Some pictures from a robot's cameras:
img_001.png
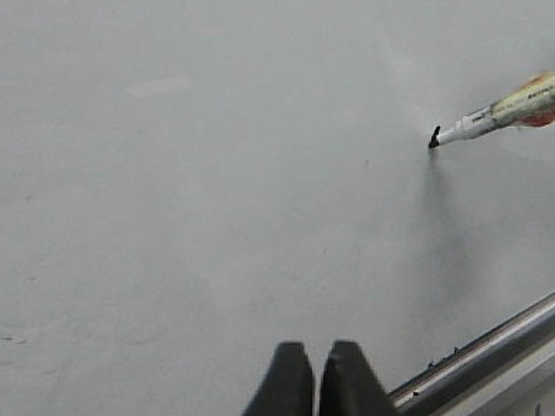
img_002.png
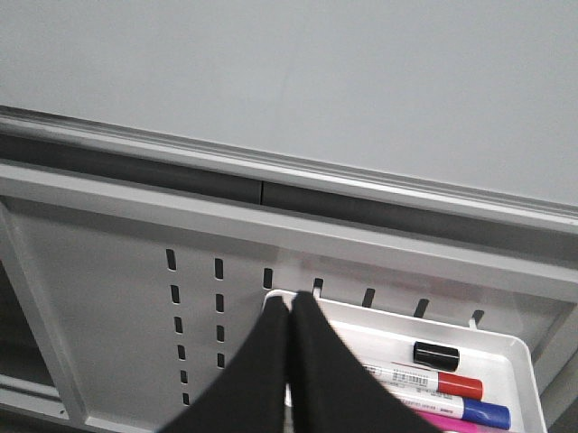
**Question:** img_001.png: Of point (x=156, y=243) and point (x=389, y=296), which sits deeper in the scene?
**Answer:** point (x=389, y=296)

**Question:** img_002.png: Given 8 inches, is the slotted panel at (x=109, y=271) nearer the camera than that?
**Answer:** no

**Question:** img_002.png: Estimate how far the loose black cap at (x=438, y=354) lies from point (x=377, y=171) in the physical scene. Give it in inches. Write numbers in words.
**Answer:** six inches

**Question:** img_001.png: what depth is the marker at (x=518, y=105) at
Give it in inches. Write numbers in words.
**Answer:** fifteen inches

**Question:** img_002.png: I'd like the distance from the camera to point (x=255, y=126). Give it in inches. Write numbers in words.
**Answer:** eleven inches

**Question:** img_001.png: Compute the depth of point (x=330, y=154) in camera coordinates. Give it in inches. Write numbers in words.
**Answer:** fifteen inches

